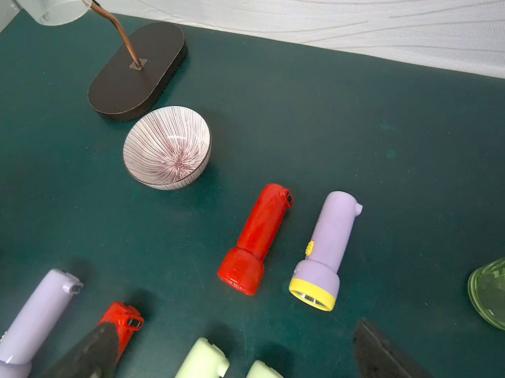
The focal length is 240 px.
Question: What direction, left or right, puts the gripper in line with the lilac flashlight seen at (x=313, y=286)?
Answer: right

Question: Is the striped bowl seen at (x=166, y=149) on the gripper's right or left side?
Answer: left

Question: Relative to the gripper, how far over to the left or right is the red flashlight seen at (x=241, y=271)?
Answer: 9 mm right

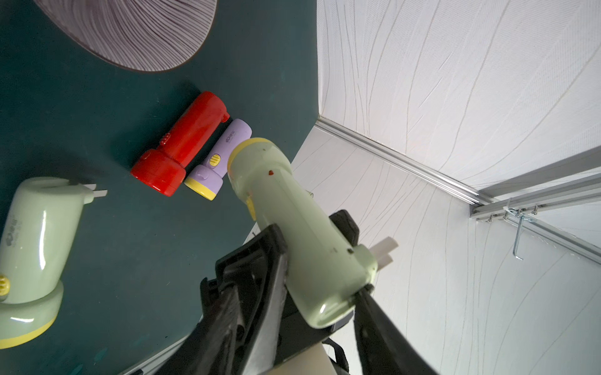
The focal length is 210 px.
Question: What direction, left or right, puts the gripper in line with the lavender flashlight seen at (x=205, y=177)?
Answer: left

